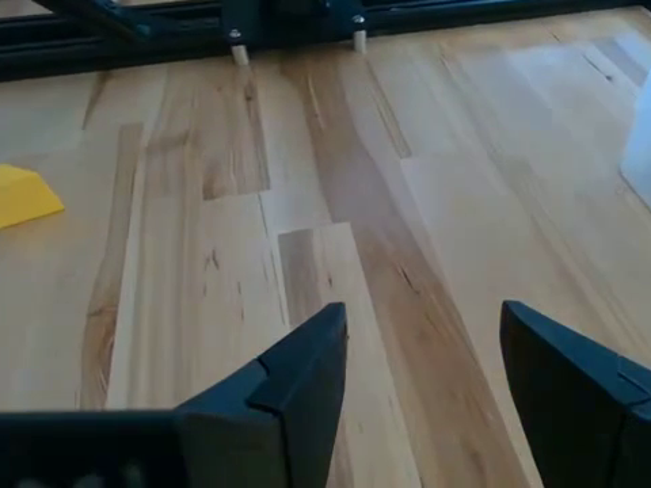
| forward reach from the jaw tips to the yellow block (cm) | 15.1 |
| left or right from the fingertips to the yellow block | left |
